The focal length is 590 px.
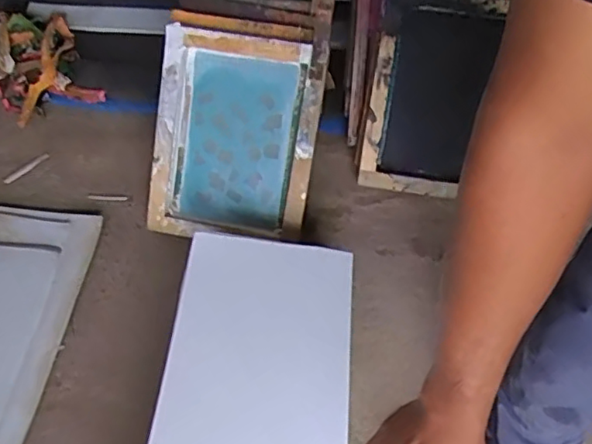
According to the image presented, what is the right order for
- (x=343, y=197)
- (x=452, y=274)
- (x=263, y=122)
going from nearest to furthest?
1. (x=452, y=274)
2. (x=263, y=122)
3. (x=343, y=197)

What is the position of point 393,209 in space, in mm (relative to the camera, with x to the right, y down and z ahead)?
(204, -27, 1252)

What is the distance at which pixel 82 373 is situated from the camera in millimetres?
1027

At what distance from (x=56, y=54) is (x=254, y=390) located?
95.4cm

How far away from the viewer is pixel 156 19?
1.49 m

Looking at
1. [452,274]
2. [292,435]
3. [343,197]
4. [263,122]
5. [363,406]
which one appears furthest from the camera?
[343,197]

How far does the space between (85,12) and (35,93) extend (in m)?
0.31

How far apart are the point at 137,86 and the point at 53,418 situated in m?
0.78

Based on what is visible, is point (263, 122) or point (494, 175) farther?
point (263, 122)

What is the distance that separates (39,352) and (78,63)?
2.325ft

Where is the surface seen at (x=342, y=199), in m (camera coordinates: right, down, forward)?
(0.101, -0.050, 1.287)

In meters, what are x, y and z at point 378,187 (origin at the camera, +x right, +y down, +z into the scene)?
(0.173, -0.074, 1.247)

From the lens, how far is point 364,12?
1.22 meters

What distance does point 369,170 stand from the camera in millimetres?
1229

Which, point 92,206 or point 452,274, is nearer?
point 452,274

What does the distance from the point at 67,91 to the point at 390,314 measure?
0.88m

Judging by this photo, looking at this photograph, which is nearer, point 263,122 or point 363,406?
point 363,406

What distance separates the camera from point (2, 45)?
1.31 metres

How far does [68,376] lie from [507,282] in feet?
2.74

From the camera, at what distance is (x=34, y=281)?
1108 millimetres

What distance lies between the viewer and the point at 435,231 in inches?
48.48

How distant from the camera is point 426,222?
1.24 meters

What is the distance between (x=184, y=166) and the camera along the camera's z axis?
3.805ft
